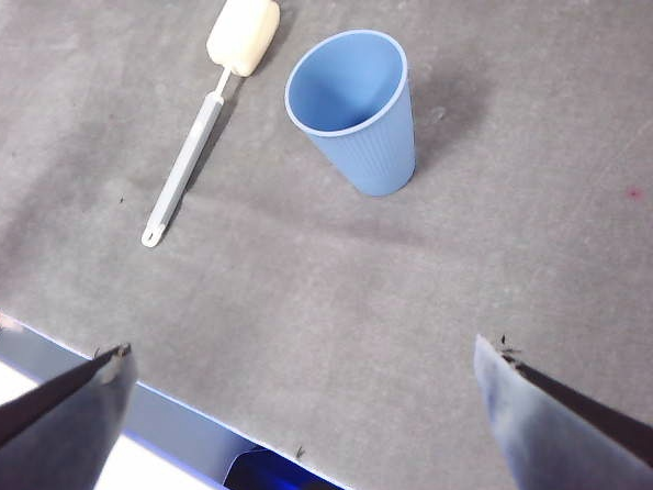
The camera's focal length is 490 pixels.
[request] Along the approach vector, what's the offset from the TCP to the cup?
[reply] About 28.9 centimetres.
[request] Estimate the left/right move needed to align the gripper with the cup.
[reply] 2.9 centimetres to the right.
